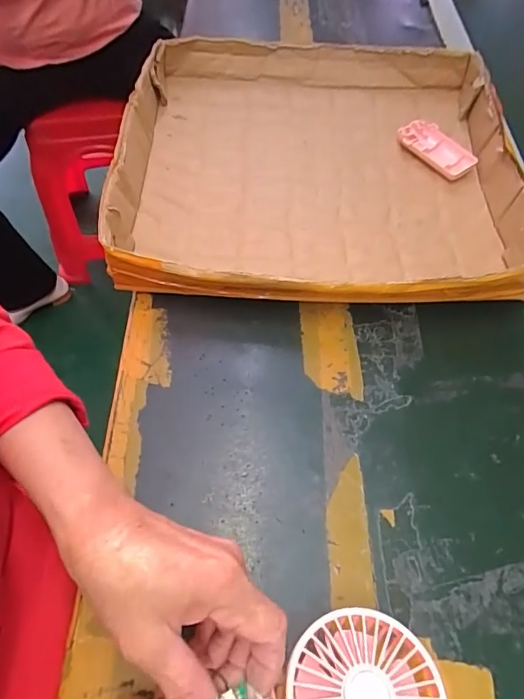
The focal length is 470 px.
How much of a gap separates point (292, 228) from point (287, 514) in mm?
283

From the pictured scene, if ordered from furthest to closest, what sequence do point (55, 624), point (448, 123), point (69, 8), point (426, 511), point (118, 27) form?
point (118, 27) > point (69, 8) > point (448, 123) > point (426, 511) > point (55, 624)

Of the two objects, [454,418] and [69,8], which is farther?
[69,8]

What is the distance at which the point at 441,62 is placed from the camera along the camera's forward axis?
573mm

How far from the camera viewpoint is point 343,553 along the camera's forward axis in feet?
1.124

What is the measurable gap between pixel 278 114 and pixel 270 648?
0.563 meters

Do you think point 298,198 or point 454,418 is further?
point 298,198

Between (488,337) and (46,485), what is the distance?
38.0 centimetres

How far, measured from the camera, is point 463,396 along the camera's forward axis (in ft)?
1.340

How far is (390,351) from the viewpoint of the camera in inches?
16.94

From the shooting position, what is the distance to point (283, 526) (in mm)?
350

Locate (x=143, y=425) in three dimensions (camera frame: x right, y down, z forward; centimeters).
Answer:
(-9.6, 6.2, 38.4)

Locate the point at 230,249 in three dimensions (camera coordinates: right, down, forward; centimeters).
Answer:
(-3.1, -9.9, 46.9)

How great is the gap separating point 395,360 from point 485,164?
0.275 metres

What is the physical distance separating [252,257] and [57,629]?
339 millimetres

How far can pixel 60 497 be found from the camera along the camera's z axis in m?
0.257

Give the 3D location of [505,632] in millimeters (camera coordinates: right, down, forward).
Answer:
(164, 191, 319)

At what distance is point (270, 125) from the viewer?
58.1 centimetres

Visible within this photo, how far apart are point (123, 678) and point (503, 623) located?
9.92 inches

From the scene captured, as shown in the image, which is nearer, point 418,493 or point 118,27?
point 418,493

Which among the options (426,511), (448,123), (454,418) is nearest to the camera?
(426,511)

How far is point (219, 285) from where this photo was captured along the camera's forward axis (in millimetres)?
417

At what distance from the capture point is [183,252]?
0.460 m
